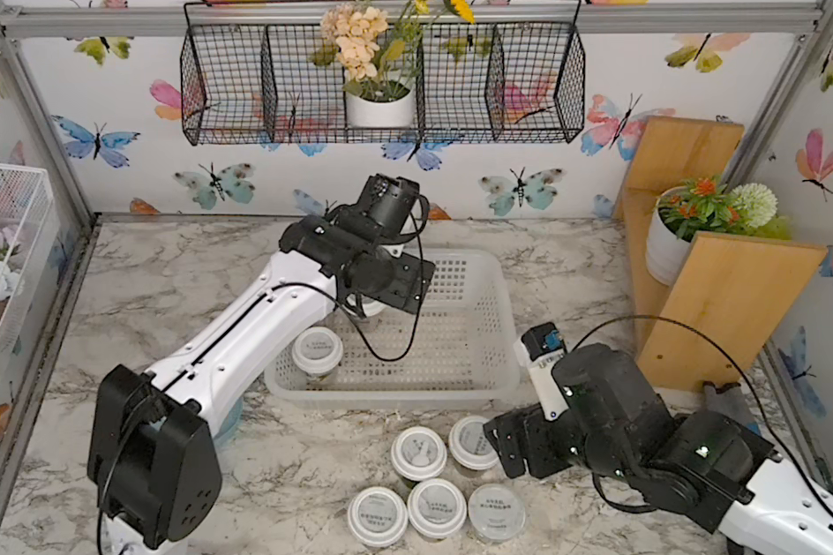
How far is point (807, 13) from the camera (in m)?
0.953
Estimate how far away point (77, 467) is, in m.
0.930
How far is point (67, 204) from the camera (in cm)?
120.9
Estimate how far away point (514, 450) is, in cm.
68.2
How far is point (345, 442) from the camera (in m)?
0.953
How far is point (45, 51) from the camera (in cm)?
101.9
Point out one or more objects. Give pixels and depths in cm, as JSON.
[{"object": "yogurt cup", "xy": [416, 453], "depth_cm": 87.1}, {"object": "white pot beige flowers", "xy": [375, 49], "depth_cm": 84.1}, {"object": "wooden corner shelf", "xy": [727, 302], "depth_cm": 85.8}, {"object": "white pot green plant", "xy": [679, 212], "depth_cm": 94.3}, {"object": "yogurt cup without cap", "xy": [496, 512], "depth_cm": 83.8}]
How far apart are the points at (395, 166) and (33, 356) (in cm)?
69.1
